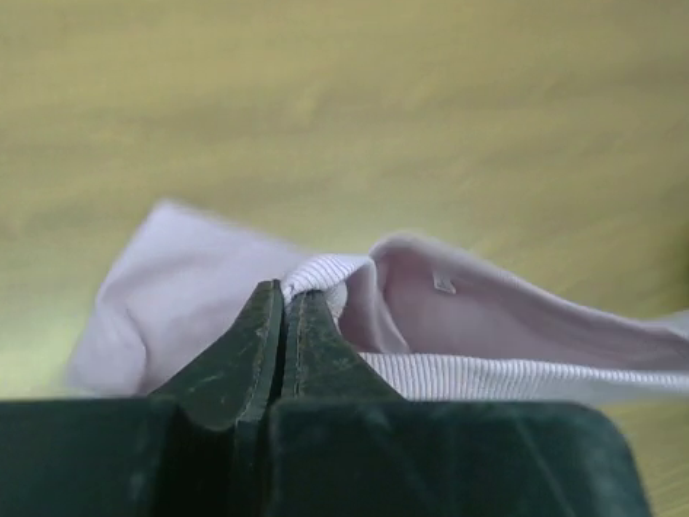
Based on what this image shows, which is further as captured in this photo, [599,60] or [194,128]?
[599,60]

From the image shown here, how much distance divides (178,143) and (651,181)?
463 mm

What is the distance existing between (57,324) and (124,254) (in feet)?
0.224

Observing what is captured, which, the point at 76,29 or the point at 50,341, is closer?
the point at 50,341

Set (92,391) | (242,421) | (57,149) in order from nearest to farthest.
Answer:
(242,421) < (92,391) < (57,149)

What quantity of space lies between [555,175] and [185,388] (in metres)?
0.530

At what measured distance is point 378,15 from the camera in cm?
53.3

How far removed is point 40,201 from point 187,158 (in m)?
0.115

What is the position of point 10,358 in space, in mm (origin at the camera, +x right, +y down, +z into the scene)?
(-233, 70, 387)

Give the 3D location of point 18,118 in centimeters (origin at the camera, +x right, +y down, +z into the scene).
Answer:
(-25.2, -10.8, 42.0)

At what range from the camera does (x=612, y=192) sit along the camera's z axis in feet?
1.860

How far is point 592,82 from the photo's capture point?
59.0cm

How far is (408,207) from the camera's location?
500 mm

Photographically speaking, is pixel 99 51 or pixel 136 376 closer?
pixel 136 376

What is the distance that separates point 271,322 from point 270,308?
0.033ft

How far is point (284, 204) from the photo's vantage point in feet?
1.535

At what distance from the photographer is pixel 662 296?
0.557 meters

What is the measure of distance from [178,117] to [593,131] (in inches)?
15.89

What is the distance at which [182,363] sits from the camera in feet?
1.364

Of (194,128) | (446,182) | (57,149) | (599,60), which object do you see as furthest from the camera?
(599,60)

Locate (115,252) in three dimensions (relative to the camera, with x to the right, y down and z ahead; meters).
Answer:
(-0.173, -0.004, 0.422)

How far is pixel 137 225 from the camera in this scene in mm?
430

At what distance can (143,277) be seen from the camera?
1.390ft
